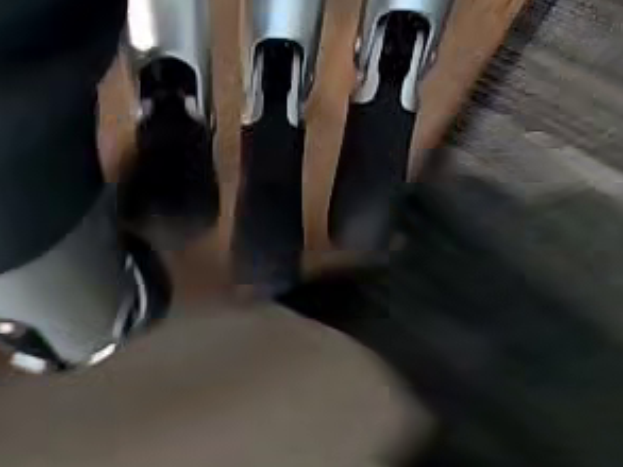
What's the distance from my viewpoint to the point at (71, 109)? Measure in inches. approx. 2.6 inches
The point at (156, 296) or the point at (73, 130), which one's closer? the point at (73, 130)
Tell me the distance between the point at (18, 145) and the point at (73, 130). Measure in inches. approx. 0.3 inches
